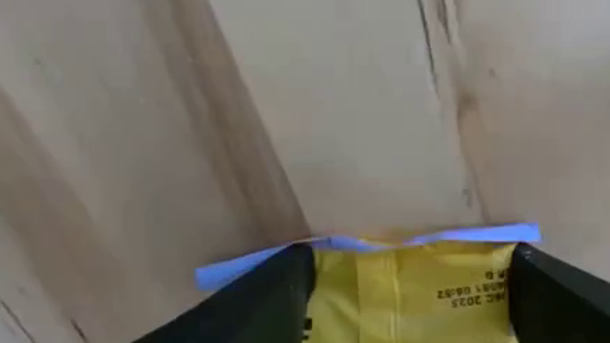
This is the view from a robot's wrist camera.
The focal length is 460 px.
The range from the camera to the point at column 228, row 143 is 91 millimeters.
From the viewpoint of this photo, the flat yellow wrapped candy packet at pixel column 405, row 340 is 94 millimeters away.
The distance from the camera to the point at column 609, row 147 is 87 millimeters.
